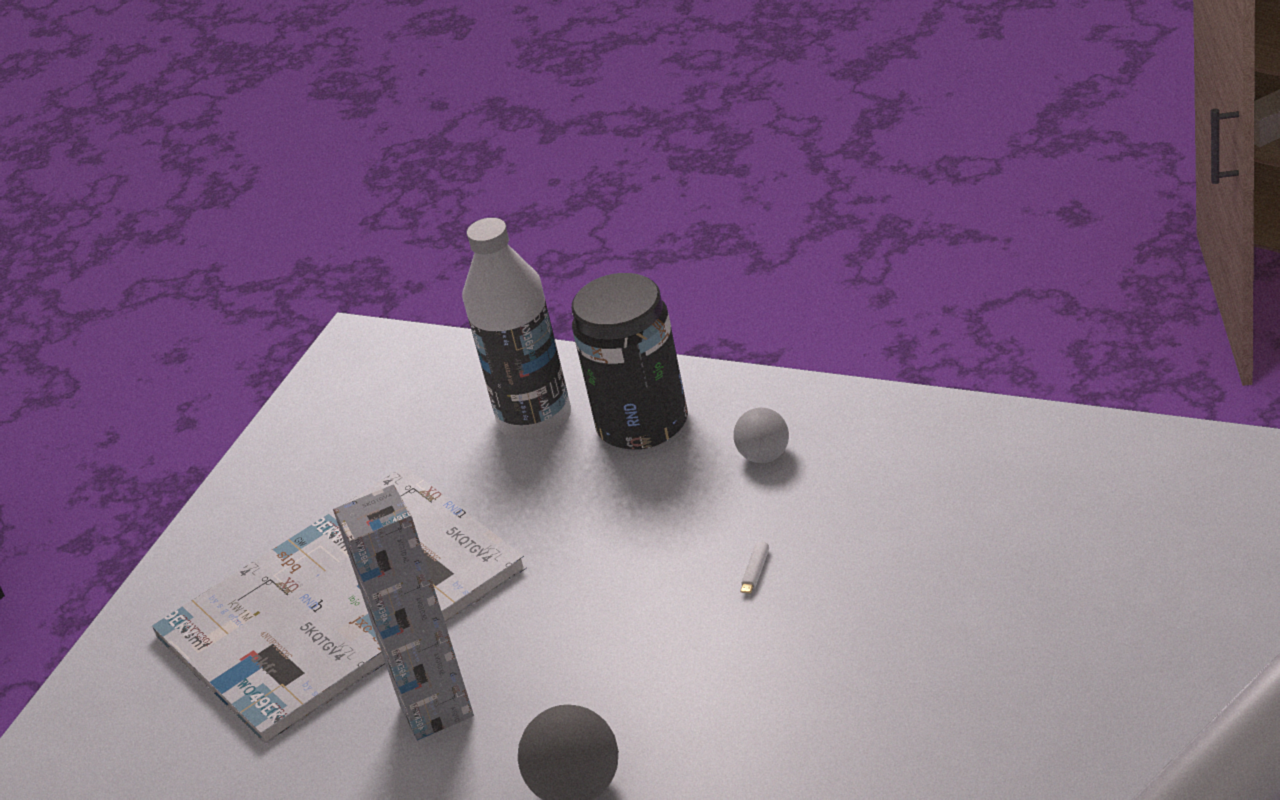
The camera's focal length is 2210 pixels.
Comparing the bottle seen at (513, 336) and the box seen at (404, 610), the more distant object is the bottle.
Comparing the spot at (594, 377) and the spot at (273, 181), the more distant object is the spot at (273, 181).
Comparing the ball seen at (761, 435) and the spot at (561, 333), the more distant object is the spot at (561, 333).
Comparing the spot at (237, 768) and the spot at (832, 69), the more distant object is the spot at (832, 69).
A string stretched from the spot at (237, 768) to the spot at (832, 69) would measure 262 centimeters.
